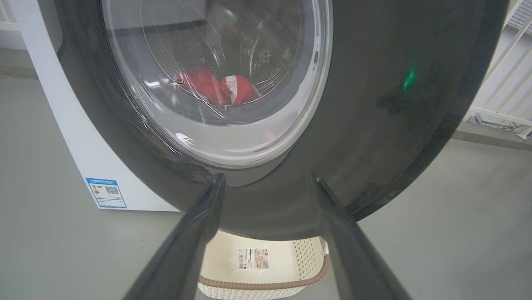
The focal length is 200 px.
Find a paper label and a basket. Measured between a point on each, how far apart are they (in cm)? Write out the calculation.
Paper label: at (252, 259), depth ~ 54.5 cm
Basket: at (296, 258), depth ~ 55.9 cm
Offset across the image ~ 12.2 cm
Depth offset = 55.9 - 54.5 = 1.4 cm
Straight-line distance = sqrt(offset across the image**2 + depth offset**2) = sqrt(12.2**2 + 1.4**2) = 12.3 cm
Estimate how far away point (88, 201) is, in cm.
57.9
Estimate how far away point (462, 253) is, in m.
0.696
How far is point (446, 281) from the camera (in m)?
0.602
